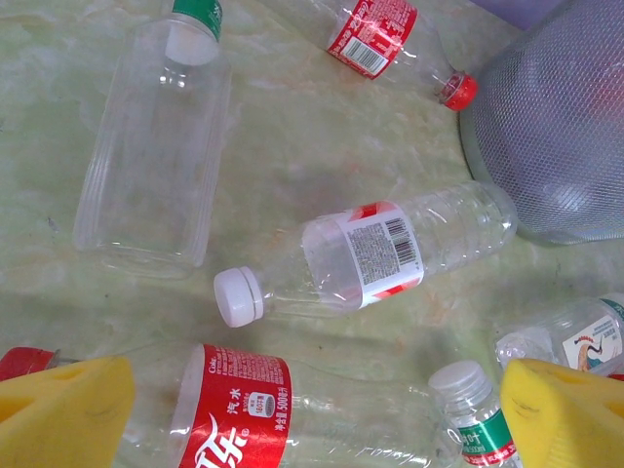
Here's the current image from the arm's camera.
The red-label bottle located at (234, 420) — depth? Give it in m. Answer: 0.173 metres or so.
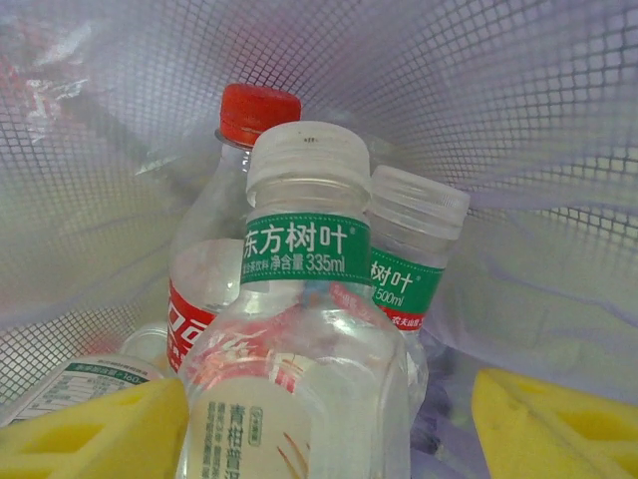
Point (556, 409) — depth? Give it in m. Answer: 0.069 metres or so.
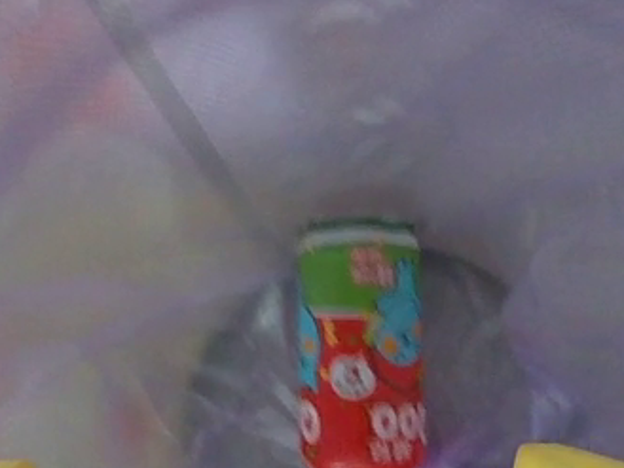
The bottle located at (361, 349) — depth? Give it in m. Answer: 0.348 metres or so.
